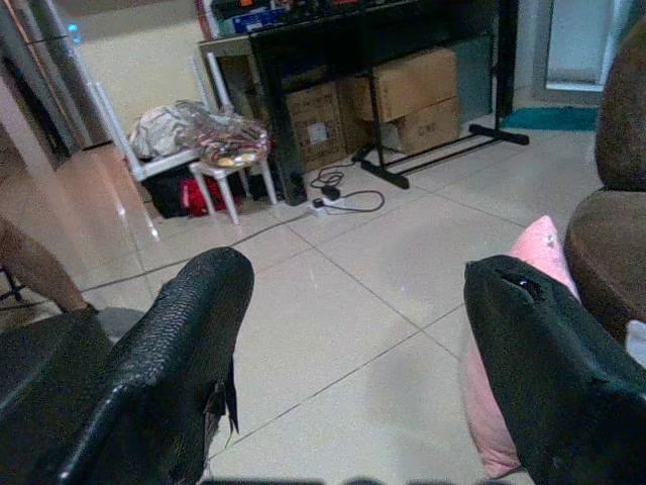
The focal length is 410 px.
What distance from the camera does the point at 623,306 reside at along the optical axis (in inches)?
20.25

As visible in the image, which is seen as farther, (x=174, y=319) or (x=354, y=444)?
(x=354, y=444)

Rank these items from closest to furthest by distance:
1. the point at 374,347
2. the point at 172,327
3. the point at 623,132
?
the point at 172,327 < the point at 623,132 < the point at 374,347

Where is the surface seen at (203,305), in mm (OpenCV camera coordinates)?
(-22, 11, 70)

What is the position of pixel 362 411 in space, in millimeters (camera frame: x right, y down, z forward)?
(69, 352, 850)

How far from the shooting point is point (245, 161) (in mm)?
1554

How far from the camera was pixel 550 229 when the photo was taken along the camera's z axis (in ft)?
2.220

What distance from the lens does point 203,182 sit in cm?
169.7

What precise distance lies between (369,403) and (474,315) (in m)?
0.831

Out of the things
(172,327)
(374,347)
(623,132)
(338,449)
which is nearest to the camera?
(172,327)

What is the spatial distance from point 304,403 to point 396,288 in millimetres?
419

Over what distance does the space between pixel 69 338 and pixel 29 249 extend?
1.271ft

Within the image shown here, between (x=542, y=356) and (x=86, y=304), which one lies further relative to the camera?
(x=86, y=304)

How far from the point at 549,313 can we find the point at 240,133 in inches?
61.72

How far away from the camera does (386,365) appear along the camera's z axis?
938 mm

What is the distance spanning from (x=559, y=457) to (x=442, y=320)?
0.999 m

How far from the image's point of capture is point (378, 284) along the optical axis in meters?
1.185

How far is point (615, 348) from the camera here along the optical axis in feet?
0.211

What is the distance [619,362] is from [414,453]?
80.0 cm

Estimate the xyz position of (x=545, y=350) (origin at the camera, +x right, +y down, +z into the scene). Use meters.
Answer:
(0.036, 0.018, 0.069)

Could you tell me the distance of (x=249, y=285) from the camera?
4.01 inches

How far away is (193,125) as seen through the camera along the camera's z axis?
1.583 m

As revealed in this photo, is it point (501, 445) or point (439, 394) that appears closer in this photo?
point (501, 445)
